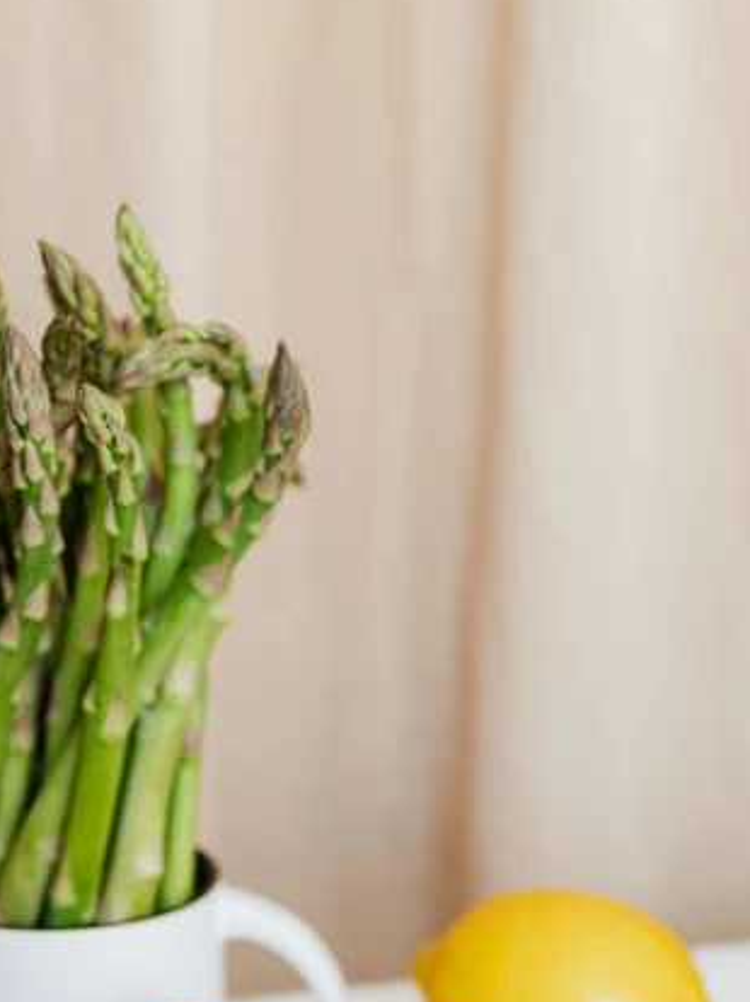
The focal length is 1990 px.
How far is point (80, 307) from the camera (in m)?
0.86
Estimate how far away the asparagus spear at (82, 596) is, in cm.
83.3
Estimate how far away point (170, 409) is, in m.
0.86
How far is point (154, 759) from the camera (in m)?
0.84
